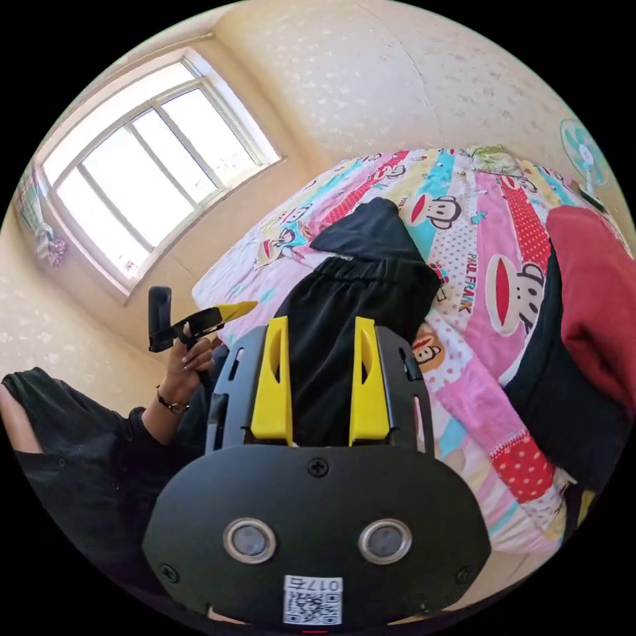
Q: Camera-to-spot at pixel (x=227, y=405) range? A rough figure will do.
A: Relative to the camera, the spot at pixel (x=227, y=405) sits at a depth of 68 millimeters.
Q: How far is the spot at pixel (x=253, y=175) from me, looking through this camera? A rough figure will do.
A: The range from the camera to the spot at pixel (x=253, y=175) is 1116 millimeters.
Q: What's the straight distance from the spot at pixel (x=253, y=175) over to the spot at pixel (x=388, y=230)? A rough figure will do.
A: distance from the spot at pixel (x=253, y=175) to the spot at pixel (x=388, y=230) is roughly 1374 millimeters
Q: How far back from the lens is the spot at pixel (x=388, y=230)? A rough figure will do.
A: The picture puts the spot at pixel (x=388, y=230) at a depth of 367 millimeters.
